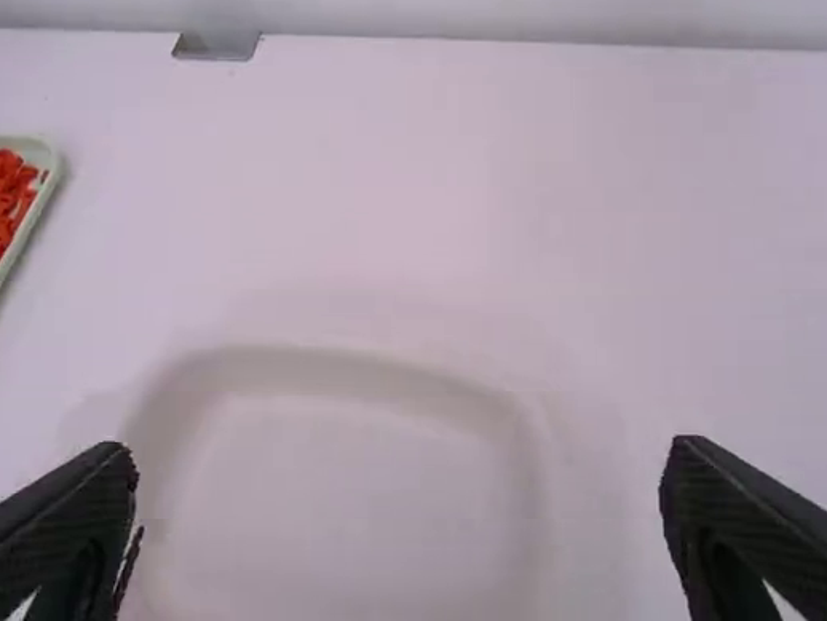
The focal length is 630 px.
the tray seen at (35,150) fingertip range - 16 in.
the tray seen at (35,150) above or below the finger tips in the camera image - Above.
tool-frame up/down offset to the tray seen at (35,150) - 2 in down.
